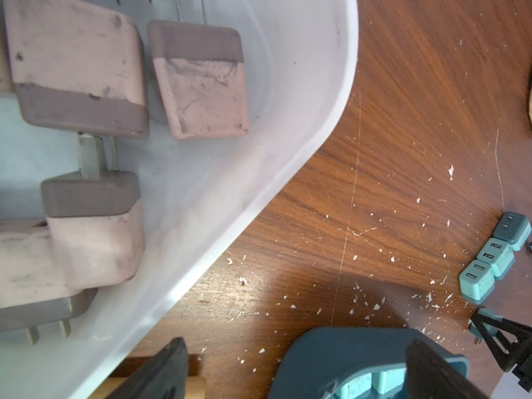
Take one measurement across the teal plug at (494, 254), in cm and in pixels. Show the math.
Actual size: about 4.7 cm
Endpoints: (483, 246), (510, 267)
Size in the image = sqrt((510 - 483)^2 + (267 - 246)^2) = 34 px
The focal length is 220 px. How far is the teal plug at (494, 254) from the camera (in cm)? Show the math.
Distance = focal length * actual size / size in the image = 220 * 4.7 / 34 = 30.4 cm
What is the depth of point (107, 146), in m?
0.11
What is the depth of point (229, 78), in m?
0.11
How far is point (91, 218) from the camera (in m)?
0.09
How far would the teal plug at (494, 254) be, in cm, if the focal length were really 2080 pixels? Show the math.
Distance = focal length * actual size / size in the image = 2080 * 4.7 / 34 = 287.5 cm
